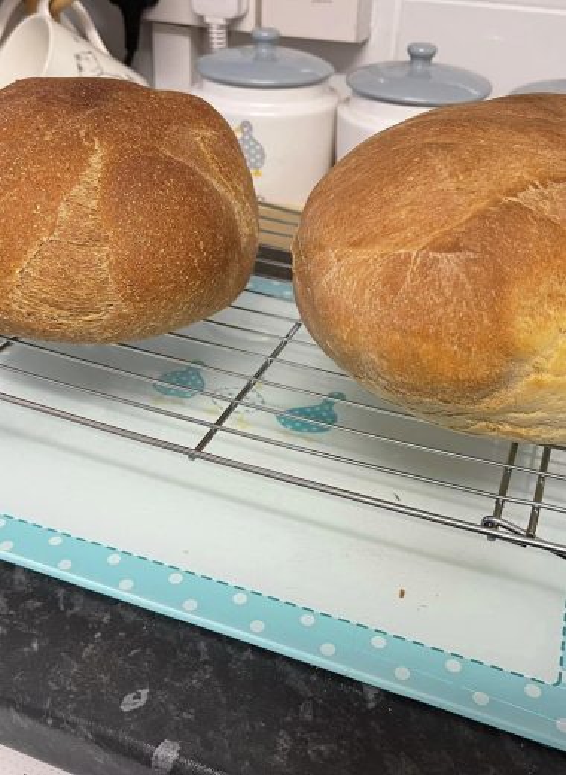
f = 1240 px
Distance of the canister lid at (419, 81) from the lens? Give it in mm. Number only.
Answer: 966
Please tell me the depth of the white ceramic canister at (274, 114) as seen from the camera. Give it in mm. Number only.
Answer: 989
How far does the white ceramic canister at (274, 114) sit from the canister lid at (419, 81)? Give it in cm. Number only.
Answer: 11.7
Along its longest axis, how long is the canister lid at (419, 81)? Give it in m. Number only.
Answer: 0.112
